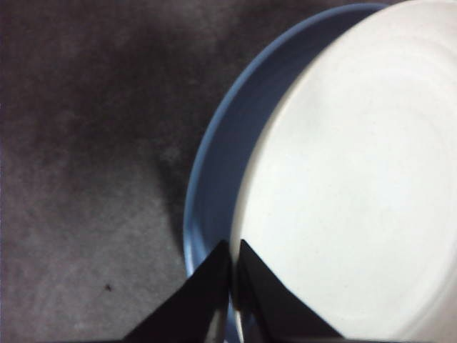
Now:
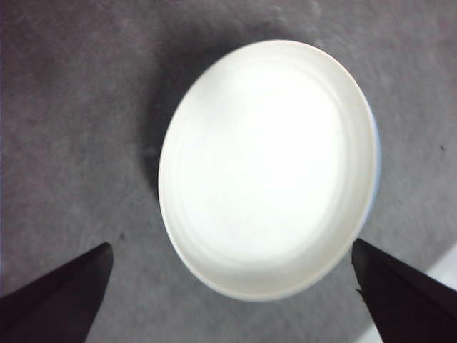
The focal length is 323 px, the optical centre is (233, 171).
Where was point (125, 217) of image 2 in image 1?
[117, 257]
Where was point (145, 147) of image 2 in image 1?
[163, 147]
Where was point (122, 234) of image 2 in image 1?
[109, 283]
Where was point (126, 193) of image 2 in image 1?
[124, 218]
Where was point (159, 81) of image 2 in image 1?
[200, 42]
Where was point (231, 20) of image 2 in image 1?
out of view
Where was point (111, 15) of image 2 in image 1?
out of view
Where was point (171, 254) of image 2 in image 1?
hidden
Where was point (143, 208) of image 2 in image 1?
[148, 243]
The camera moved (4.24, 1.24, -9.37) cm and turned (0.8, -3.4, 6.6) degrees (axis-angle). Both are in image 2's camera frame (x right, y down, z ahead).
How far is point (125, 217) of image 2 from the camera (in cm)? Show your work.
Same point in image 1: (117, 257)
Lens distortion: small
Corrected for the turn = (117, 257) rotated by (-0.8, 3.4, -6.6) degrees = (148, 272)
Shift in y = 272 - 217 = 55 px
Pixels from centre = 272 - 171 = 101 px
Depth = (focal length * move down - pixels from centre * move ahead) / shift = (323 * 1.24 - 101 * (-9.37)) / 55 = (400.52 - (-946.37)) / 55 = 1346.89 / 55 = 24.5 cm
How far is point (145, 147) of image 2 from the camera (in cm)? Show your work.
Same point in image 1: (163, 147)
Lens distortion: small
Corrected for the turn = (163, 147) rotated by (-0.8, 3.4, -6.6) degrees = (181, 159)
Shift in x = 181 - 145 = 36 px
Pixels from centre = 181 - 233 = -52 px
Depth = (focal length * move right - pixels from centre * move ahead) / shift = (323 * 4.24 - (-52) * (-9.37)) / 36 = (1369.52 - 487.24) / 36 = 882.28 / 36 = 24.5 cm
